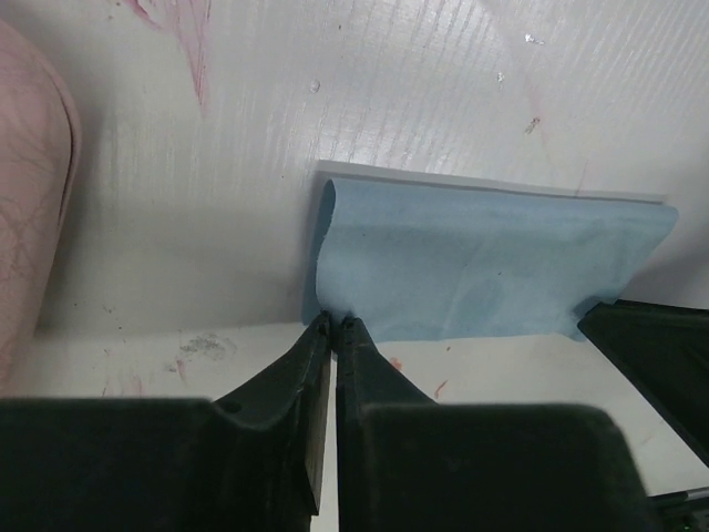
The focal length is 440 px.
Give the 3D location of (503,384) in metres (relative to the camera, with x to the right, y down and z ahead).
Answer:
(0.072, 0.055, 0.212)

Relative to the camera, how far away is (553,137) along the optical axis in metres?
0.141

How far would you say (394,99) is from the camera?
0.393ft

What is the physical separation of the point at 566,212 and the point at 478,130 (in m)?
0.048

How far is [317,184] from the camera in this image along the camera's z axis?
127mm

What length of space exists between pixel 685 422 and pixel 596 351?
0.064m

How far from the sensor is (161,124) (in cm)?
10.7

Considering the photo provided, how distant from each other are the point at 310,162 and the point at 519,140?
6.7 centimetres

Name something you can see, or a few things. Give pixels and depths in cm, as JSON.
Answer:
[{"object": "pink case", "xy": [28, 200], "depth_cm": 8.1}, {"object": "cloth", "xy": [487, 267], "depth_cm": 16.2}]

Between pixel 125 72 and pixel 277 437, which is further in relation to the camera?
pixel 125 72

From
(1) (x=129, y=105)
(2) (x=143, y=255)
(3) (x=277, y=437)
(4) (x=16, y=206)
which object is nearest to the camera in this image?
(3) (x=277, y=437)

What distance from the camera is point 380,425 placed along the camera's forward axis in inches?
1.29

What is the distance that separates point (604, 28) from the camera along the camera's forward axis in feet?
0.409

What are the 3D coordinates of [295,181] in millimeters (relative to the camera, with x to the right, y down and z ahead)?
(-18, -26, 125)

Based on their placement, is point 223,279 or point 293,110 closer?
point 293,110

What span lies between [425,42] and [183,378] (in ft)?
0.438

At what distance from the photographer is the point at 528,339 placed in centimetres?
19.8

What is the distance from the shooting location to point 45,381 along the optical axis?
0.456 feet
